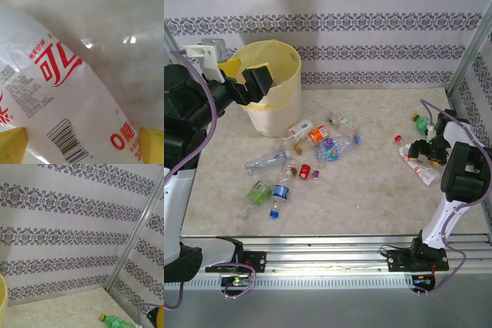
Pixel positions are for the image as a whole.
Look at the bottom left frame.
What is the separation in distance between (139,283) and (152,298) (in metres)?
0.092

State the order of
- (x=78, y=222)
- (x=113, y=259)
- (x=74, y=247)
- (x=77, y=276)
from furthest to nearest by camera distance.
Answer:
(x=113, y=259), (x=77, y=276), (x=74, y=247), (x=78, y=222)

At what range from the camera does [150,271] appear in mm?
893

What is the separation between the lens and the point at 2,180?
0.471m

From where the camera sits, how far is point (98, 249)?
0.868 meters

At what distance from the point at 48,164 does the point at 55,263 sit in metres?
0.398

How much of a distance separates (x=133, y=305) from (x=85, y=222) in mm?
550

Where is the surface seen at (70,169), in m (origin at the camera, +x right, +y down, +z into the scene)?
(-0.038, -0.249, 0.570)

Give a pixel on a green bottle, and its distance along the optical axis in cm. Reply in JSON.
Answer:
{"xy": [120, 324], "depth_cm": 78.4}

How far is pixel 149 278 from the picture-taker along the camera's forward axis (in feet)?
2.947

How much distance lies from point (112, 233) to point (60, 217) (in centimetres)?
31.9

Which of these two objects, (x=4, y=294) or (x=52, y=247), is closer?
(x=4, y=294)

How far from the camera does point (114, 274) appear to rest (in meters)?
1.039

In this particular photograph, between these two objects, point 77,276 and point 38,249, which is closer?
point 38,249

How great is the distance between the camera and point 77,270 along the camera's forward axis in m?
0.865

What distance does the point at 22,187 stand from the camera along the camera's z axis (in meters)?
0.511

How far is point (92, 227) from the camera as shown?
76.7 centimetres

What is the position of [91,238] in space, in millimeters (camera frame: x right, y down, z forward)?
(43, -32, 802)
